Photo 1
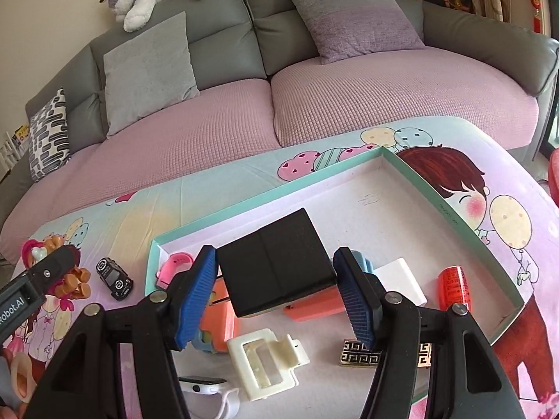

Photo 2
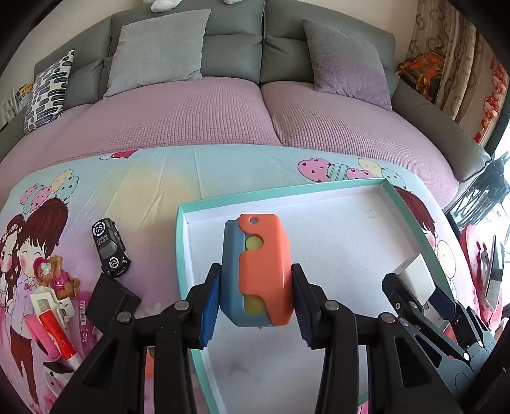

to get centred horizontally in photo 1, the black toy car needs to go right.
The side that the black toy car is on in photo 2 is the left.
